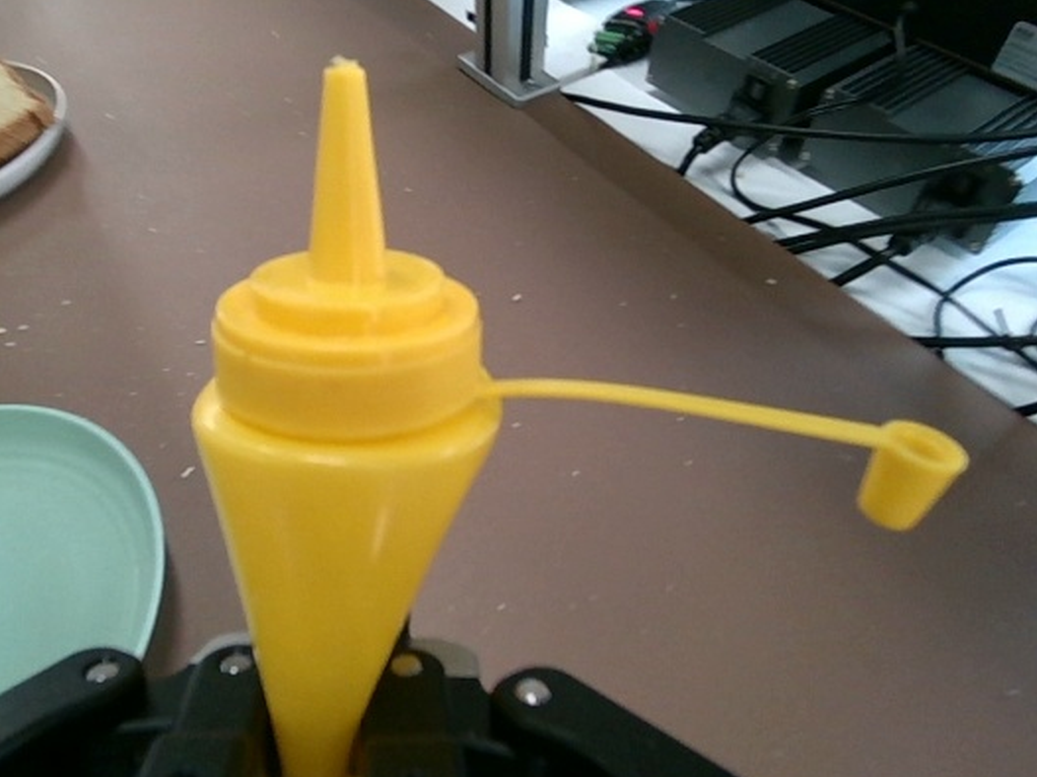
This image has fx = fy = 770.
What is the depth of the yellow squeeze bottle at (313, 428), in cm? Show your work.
Real span ~ 3.7 cm
Edges: (209, 385), (466, 492)
Span in the image = sqrt((466 - 209)**2 + (492 - 385)**2) = 278 px
Depth = focal length * real span / span in the image = 770 * 3.7 / 278 = 10.2 cm
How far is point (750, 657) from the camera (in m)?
0.285
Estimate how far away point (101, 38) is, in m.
0.666
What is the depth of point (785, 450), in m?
0.345
